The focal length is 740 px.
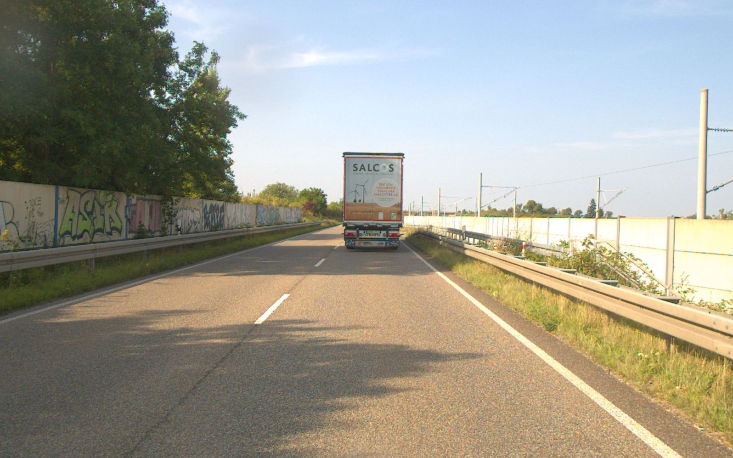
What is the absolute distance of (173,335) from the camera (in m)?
9.38

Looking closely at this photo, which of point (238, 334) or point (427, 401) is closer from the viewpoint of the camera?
point (427, 401)

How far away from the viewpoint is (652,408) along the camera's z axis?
6.00m

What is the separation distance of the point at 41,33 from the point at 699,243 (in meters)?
20.8

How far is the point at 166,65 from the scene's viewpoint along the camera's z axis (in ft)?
98.0

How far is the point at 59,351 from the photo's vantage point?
8144 millimetres

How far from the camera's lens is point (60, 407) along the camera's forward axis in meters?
5.77

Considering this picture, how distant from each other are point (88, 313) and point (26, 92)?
10059 mm

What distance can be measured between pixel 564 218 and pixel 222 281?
31.3 m

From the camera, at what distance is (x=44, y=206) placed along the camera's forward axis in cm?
1998

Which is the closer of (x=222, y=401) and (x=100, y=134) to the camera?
(x=222, y=401)

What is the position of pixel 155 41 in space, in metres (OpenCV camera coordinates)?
(-8.48, -7.21, 29.88)

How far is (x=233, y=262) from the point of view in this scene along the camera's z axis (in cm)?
2364

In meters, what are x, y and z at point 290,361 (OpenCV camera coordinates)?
(-0.79, 1.31, 7.73)

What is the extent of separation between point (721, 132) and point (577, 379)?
2279cm

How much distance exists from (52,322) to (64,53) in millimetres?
12607

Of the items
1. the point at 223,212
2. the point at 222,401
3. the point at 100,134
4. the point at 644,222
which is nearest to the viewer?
the point at 222,401

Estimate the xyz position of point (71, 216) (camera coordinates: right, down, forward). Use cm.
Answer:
(-859, -35, 2180)

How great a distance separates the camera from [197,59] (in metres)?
30.4

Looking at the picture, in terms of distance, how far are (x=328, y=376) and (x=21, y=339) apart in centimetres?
420

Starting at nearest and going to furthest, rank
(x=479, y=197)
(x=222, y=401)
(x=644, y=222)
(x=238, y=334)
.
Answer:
(x=222, y=401), (x=238, y=334), (x=644, y=222), (x=479, y=197)

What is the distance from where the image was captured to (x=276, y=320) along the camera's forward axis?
10.7 metres

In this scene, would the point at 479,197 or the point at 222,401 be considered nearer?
the point at 222,401
